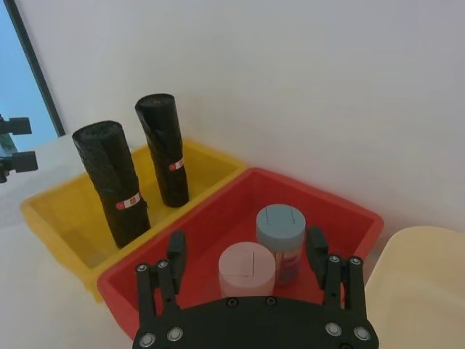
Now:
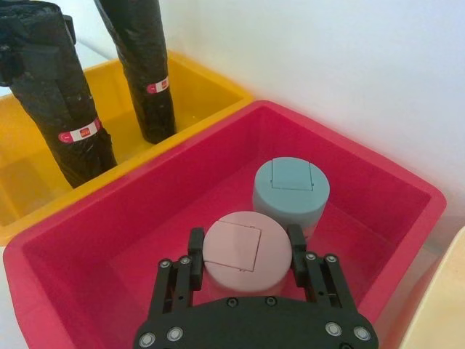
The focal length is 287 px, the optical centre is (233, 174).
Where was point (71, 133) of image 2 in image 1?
[124, 202]
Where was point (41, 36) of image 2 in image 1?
[114, 143]
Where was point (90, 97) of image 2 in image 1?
[136, 176]
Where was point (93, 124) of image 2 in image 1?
[137, 194]
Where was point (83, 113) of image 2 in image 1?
[132, 187]
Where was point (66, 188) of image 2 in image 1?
[112, 247]
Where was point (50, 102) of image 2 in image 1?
[114, 183]
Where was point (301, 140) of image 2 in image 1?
[284, 193]
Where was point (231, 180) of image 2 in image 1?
[236, 229]
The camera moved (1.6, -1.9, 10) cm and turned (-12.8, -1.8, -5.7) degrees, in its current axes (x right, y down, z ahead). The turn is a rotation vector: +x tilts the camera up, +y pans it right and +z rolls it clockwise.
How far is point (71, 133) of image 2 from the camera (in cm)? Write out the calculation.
Same point in image 1: (124, 202)
Lens distortion: small
Corrected for the turn = (124, 202) rotated by (12.8, 1.8, 5.7) degrees = (134, 127)
Shift in x = 134 - 71 = 63 px
Pixels from centre = 134 - 233 = -99 px
Depth = (focal length · move right - pixels from centre · move ahead) / shift = (287 · 1.6 - (-99) · 10) / 63 = (459.2 - (-990)) / 63 = 1449.2 / 63 = 23.0 cm
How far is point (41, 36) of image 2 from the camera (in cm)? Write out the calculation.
Same point in image 1: (114, 143)
Lens distortion: small
Corrected for the turn = (114, 143) rotated by (12.8, 1.8, 5.7) degrees = (125, 64)
Shift in x = 125 - 41 = 84 px
Pixels from centre = 125 - 233 = -108 px
Depth = (focal length · move right - pixels from centre · move ahead) / shift = (287 · 1.6 - (-108) · 10) / 84 = (459.2 - (-1080)) / 84 = 1539.2 / 84 = 18.3 cm
